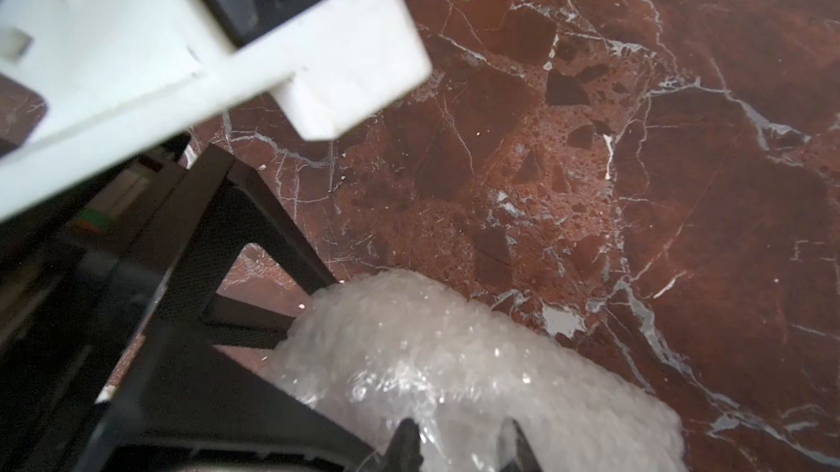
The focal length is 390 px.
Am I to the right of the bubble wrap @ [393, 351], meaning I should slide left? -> yes
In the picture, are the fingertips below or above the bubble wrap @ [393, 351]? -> below
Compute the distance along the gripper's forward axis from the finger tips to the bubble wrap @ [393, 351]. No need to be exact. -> approx. 3 cm
